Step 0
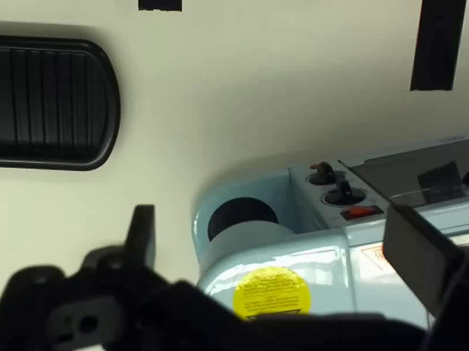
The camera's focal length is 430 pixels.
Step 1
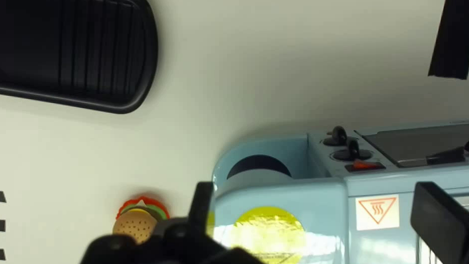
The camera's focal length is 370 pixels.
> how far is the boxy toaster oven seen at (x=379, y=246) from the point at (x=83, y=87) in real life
roughly 16.1 inches
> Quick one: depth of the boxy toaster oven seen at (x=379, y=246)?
About 12.3 inches from the camera.
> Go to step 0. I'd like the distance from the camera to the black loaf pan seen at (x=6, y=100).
It's roughly 19.3 inches from the lens.
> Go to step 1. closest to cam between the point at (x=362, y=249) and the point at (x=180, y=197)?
That's the point at (x=362, y=249).
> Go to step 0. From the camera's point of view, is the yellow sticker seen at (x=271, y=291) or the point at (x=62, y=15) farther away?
The point at (x=62, y=15) is the more distant one.
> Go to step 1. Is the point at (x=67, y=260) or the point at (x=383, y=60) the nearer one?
The point at (x=383, y=60) sits closer.
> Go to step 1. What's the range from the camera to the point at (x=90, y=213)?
Somewhere near 21.6 inches.
